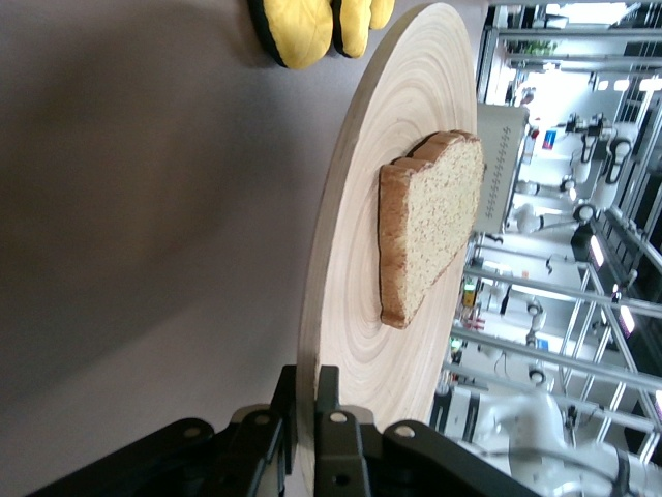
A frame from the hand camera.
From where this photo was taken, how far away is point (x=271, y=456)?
10.0 cm
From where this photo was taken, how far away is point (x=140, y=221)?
19.2 cm
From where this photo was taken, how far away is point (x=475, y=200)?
31.7 cm
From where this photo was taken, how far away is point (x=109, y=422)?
19.9 cm
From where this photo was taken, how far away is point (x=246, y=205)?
27.0 cm
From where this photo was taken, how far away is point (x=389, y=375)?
27.8 cm
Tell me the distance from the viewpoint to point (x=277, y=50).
24.8 cm
